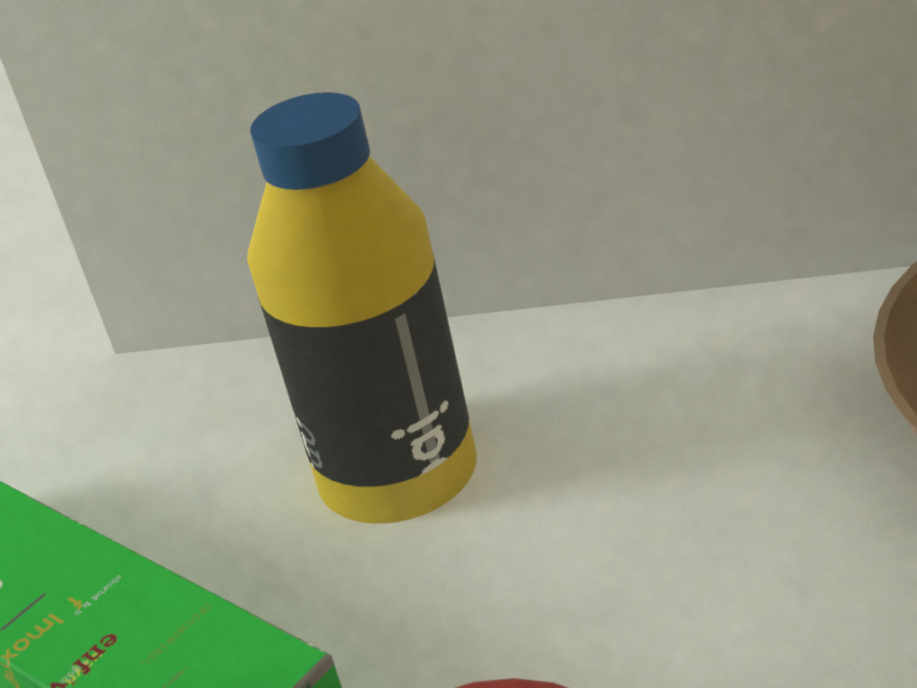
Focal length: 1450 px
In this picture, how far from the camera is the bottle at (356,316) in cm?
Maybe 39.2 cm.
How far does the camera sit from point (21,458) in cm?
49.5 cm, roughly.
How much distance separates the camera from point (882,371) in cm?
Maybe 39.5 cm.
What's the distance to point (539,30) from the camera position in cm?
About 45.2 cm from the camera.
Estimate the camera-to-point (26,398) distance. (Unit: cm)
Looks like 52.5 cm.
